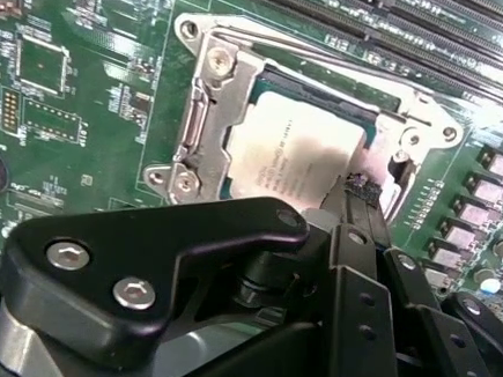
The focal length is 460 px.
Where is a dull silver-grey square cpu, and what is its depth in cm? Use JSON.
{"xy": [290, 150], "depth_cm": 15.8}
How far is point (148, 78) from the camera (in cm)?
15.5
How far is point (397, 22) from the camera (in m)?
0.142
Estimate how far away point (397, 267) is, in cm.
12.0
